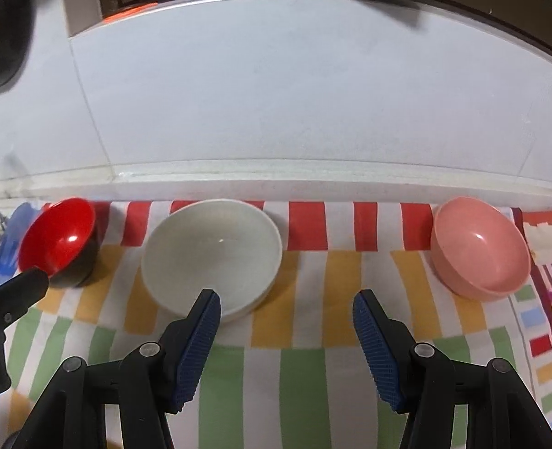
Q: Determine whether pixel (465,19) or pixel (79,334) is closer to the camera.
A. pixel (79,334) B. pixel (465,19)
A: B
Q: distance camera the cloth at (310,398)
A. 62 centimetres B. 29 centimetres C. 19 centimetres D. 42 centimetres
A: C
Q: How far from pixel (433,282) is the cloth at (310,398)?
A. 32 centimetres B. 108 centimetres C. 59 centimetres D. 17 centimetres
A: D
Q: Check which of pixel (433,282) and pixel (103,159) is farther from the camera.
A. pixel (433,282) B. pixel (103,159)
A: B
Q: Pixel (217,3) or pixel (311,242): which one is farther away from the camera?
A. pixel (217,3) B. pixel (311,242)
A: B
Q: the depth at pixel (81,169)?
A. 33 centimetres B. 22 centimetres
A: A
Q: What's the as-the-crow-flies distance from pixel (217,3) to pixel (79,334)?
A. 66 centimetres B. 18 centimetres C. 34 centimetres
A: C
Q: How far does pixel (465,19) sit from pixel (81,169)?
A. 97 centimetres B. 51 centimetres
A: B
